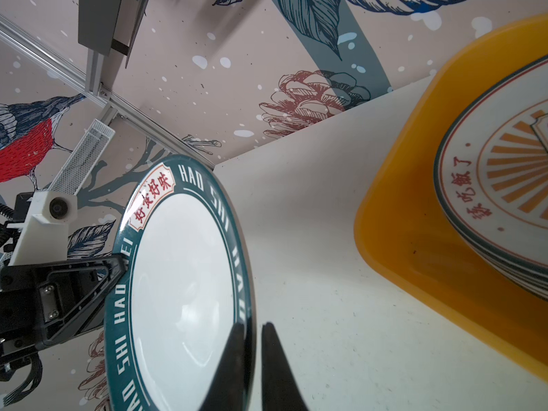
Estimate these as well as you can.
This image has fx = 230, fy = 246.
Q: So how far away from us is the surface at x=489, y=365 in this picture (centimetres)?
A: 19.8 centimetres.
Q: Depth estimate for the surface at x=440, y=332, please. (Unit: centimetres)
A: 22.5 centimetres.
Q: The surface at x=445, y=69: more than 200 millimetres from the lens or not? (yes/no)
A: Yes.
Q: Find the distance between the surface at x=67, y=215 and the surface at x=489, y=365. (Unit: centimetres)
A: 40.7 centimetres.
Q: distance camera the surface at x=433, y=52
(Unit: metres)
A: 0.346 metres.
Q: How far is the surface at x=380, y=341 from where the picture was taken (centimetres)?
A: 25.2 centimetres.
